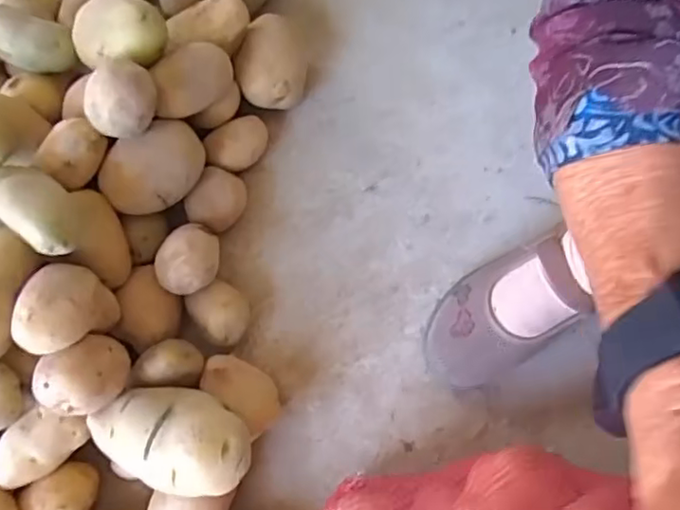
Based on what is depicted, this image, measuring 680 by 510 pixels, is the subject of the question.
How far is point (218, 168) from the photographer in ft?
1.943

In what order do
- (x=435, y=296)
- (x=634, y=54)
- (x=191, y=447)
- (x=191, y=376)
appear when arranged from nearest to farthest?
1. (x=634, y=54)
2. (x=191, y=447)
3. (x=191, y=376)
4. (x=435, y=296)

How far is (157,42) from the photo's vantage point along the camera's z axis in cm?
51.6

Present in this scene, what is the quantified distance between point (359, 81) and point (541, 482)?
437mm

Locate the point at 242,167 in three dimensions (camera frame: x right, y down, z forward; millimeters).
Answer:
(-99, -88, 605)

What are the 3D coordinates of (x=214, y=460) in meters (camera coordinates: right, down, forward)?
(-0.096, 0.158, 0.456)

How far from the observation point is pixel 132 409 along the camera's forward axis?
1.563ft

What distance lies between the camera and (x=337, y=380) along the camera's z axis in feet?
1.872

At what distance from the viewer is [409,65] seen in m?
0.657

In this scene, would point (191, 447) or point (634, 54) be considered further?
point (191, 447)

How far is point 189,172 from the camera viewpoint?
554mm

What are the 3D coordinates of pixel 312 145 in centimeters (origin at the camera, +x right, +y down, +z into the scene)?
(-2.9, -11.4, 63.2)

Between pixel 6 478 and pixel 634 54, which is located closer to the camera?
pixel 634 54

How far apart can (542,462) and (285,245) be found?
0.307 m

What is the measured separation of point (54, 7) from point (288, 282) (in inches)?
14.72

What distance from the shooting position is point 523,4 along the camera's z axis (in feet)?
2.165

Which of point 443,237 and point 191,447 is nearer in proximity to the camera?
point 191,447

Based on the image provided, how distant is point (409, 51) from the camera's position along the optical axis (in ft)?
2.165

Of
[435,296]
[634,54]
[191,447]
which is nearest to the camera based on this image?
[634,54]

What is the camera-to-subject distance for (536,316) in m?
0.520

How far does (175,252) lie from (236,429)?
15.9cm

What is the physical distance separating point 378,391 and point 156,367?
0.204m

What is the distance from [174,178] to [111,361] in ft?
0.564
